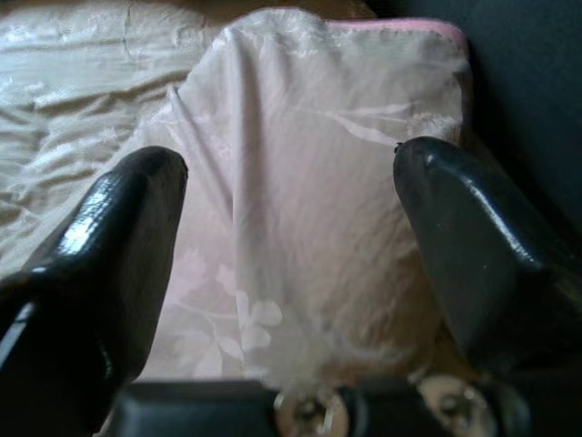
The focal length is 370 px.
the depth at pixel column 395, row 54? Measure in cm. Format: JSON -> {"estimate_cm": 40.4}
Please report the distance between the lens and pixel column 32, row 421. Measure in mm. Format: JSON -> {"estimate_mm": 50}
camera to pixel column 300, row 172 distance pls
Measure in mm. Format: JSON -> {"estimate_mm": 298}
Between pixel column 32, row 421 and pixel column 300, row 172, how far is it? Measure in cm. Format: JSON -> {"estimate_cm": 25.9}
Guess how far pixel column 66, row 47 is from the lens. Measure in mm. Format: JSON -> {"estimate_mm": 690}
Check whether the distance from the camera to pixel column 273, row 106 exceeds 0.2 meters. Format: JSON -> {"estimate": true}
